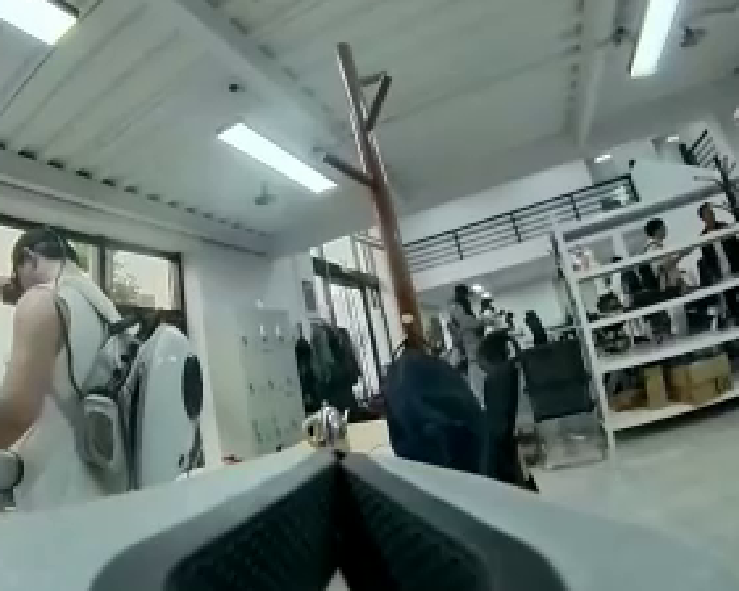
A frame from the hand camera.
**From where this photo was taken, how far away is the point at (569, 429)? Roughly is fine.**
3.6 m.

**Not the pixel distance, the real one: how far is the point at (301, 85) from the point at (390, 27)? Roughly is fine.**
0.7 m.

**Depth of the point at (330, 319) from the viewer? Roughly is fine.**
4.5 m.

